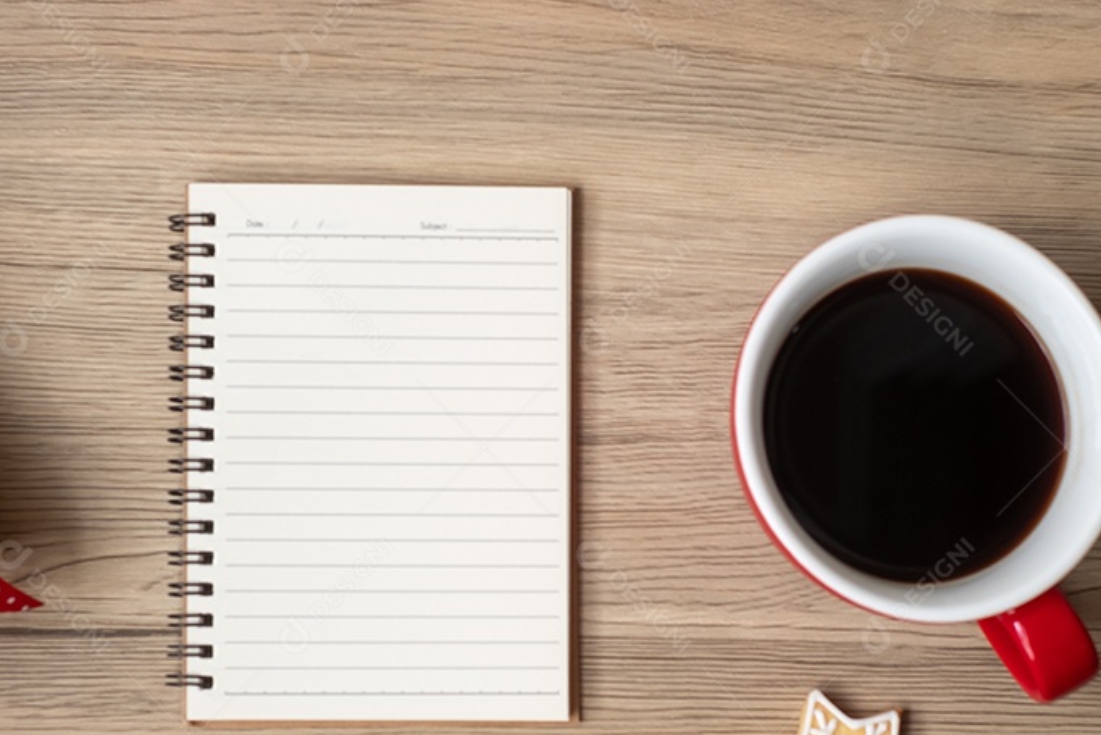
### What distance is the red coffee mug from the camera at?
378 millimeters

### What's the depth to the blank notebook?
419 millimeters

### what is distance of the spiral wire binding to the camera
418 millimeters

